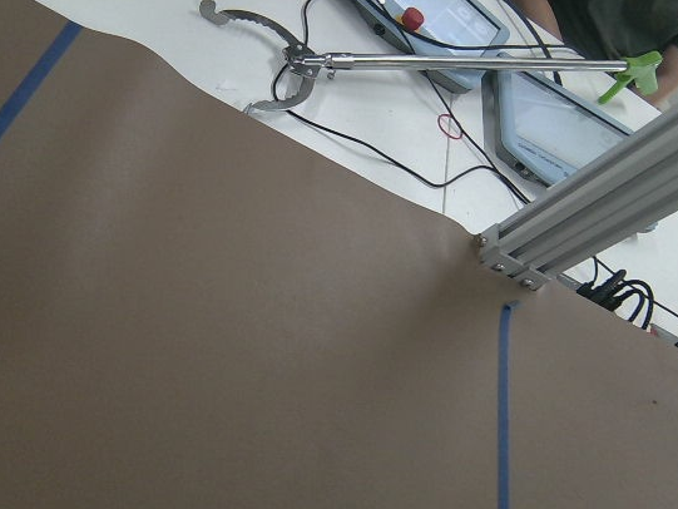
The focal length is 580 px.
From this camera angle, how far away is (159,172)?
15.16 inches

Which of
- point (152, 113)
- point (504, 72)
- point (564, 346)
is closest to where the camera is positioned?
point (152, 113)

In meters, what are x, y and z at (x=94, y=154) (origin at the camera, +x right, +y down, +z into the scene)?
(-0.156, -0.064, 0.366)

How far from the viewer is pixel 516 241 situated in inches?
18.85

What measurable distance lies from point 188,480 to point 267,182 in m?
0.214

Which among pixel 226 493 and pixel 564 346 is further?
pixel 564 346

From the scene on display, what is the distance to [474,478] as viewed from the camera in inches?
15.91

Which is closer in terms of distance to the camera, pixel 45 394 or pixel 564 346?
pixel 45 394

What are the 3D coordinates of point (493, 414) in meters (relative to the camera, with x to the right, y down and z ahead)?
(0.114, 0.119, 0.441)

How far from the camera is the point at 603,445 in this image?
0.489 meters

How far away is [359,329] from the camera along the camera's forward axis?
412mm

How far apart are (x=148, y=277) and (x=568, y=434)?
0.347 metres

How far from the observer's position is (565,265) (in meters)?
0.491

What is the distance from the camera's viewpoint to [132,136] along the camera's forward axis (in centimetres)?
38.7

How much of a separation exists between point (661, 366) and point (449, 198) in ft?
0.932

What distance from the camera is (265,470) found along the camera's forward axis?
330mm

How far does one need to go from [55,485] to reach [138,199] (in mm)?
172

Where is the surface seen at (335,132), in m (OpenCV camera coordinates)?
(-0.004, -0.139, 0.659)

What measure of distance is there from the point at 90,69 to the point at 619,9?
1274 millimetres

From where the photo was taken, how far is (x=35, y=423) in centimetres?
28.2

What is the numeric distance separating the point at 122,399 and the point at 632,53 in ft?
4.656

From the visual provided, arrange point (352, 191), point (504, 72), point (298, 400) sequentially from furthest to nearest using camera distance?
point (504, 72)
point (352, 191)
point (298, 400)

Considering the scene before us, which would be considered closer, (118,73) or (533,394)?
(118,73)
